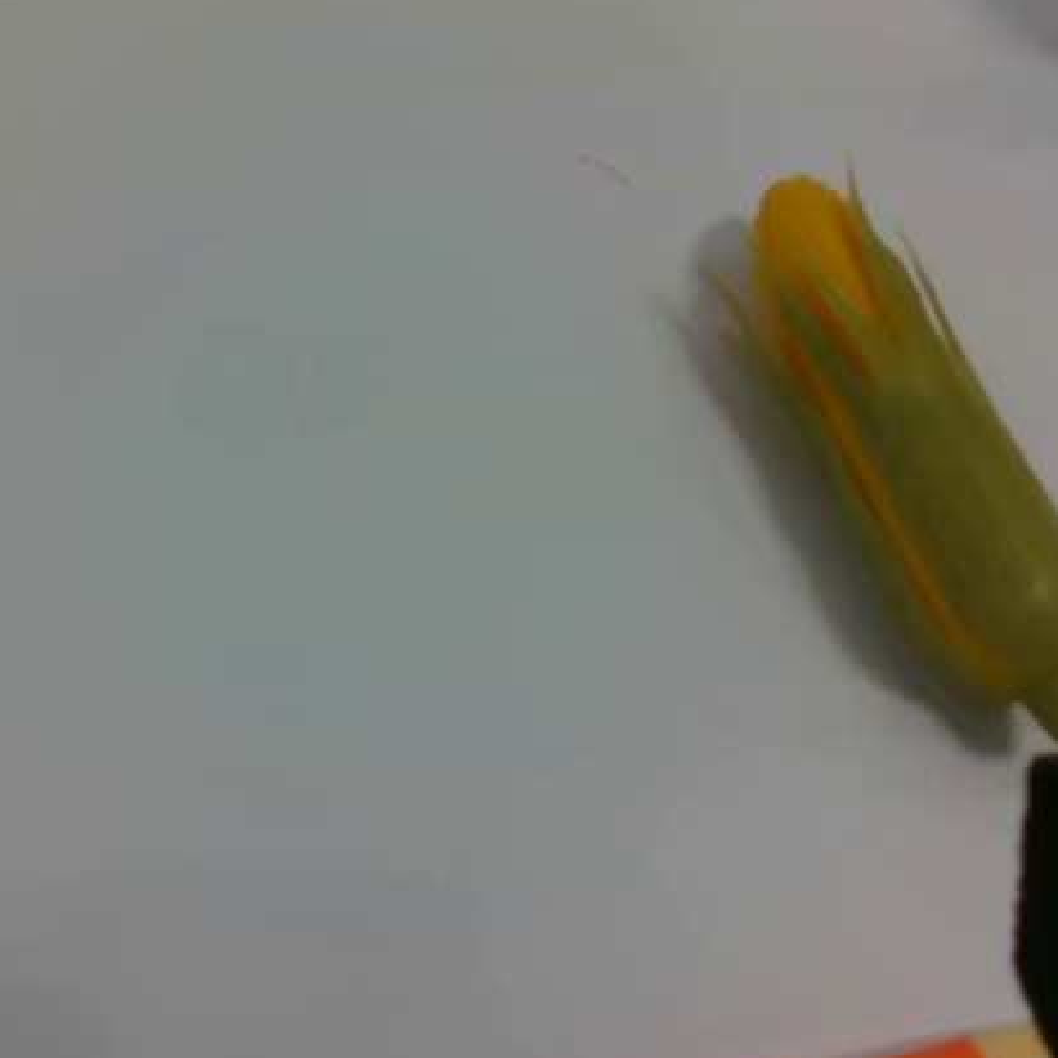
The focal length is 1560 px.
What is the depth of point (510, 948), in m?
0.372
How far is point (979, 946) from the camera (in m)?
0.370
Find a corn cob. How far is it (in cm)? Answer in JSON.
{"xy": [922, 467], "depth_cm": 41.5}
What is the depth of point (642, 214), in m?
0.542
